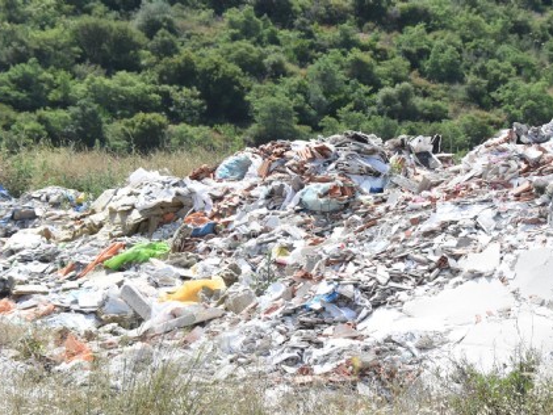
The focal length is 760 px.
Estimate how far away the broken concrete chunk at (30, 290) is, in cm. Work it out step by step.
Edges: (11, 291), (49, 289)
True size: about 28.9 cm
Apparent size = sqrt((49 - 11)^2 + (291 - 289)^2) = 38 px
Depth = focal length * true size / apparent size = 760 * 28.9 / 38 = 578.0 cm
